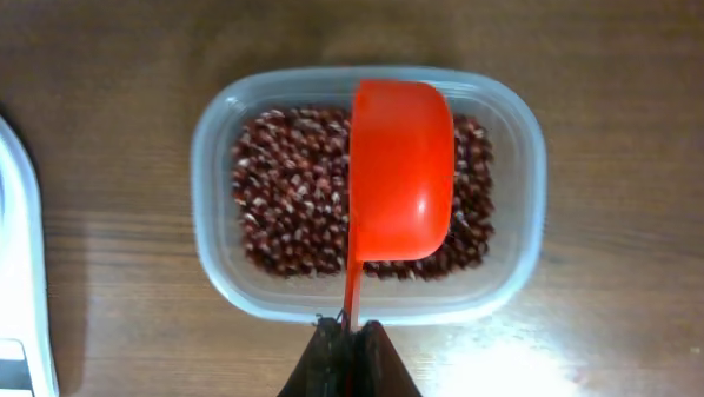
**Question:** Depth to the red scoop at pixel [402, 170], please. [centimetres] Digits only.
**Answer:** 9.1

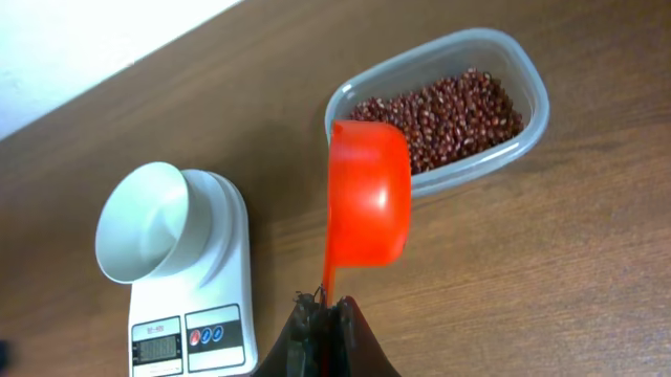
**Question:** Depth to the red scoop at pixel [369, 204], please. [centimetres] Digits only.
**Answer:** 9.3

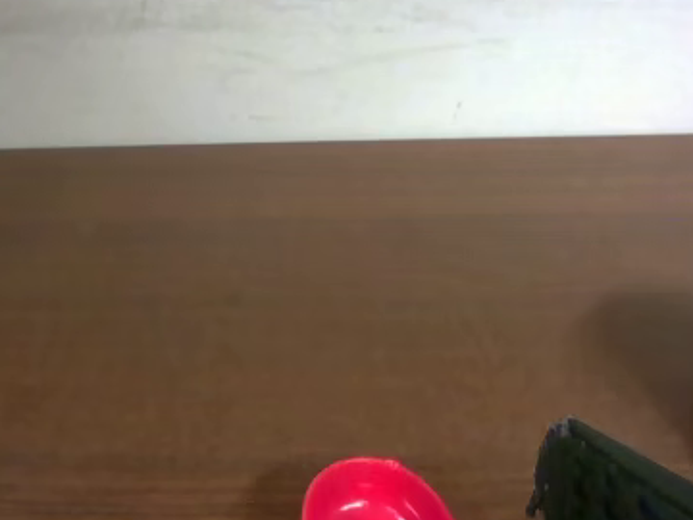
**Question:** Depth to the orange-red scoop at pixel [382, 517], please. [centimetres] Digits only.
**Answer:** 26.2

